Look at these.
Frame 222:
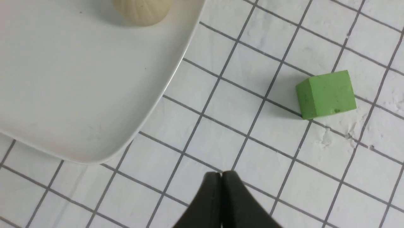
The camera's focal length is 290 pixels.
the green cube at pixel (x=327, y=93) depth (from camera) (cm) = 24.1
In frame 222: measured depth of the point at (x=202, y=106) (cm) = 27.5
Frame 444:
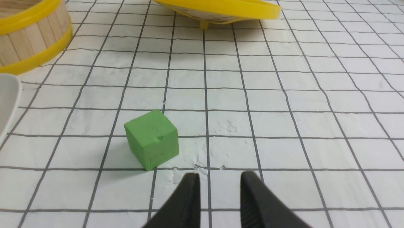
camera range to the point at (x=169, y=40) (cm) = 42.6
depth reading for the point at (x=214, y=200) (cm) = 23.8
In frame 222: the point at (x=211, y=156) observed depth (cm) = 26.9
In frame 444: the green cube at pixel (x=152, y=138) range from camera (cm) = 23.8
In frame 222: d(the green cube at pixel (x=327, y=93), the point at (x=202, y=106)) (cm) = 11.1
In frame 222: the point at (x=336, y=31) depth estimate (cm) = 28.5
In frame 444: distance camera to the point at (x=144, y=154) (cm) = 23.9
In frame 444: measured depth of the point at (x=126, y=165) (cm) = 26.0
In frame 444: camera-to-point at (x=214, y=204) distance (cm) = 23.5
